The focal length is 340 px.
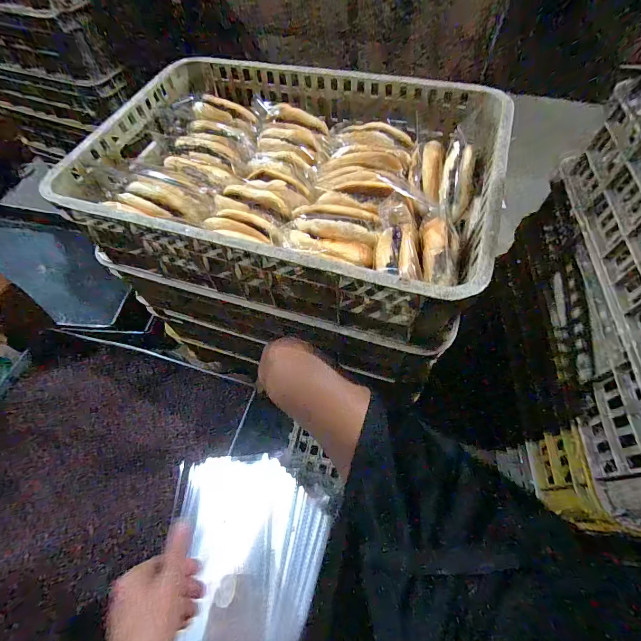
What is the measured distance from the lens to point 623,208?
0.477 metres

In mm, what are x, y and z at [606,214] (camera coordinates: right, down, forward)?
(432, -161, 513)

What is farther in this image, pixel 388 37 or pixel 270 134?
pixel 388 37

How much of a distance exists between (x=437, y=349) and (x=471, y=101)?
40.0cm

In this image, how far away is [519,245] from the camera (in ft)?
2.312

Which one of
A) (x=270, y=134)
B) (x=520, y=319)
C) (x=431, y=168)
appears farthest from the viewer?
(x=520, y=319)

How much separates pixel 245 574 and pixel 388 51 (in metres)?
1.183

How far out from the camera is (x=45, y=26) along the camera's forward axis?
2.513 ft

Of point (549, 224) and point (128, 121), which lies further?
point (549, 224)

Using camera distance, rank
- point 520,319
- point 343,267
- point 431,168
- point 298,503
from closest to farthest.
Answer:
point 343,267 → point 298,503 → point 431,168 → point 520,319

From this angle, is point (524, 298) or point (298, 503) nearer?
point (298, 503)

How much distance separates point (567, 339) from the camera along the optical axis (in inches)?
22.50

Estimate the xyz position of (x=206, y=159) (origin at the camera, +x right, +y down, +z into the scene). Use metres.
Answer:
(-0.202, -0.285, 0.601)

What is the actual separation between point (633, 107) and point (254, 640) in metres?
0.852

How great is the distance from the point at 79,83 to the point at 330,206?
799mm

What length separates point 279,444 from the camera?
505 millimetres

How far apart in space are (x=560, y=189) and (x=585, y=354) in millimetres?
301

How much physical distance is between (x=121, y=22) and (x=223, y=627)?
3.966ft

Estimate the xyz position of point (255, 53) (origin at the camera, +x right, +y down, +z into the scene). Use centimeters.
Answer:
(-18.7, -76.4, 97.3)

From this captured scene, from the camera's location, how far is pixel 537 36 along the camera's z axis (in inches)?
25.52

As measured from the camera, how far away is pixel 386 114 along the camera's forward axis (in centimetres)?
59.6

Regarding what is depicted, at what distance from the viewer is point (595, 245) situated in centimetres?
51.9

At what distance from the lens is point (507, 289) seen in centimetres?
71.9
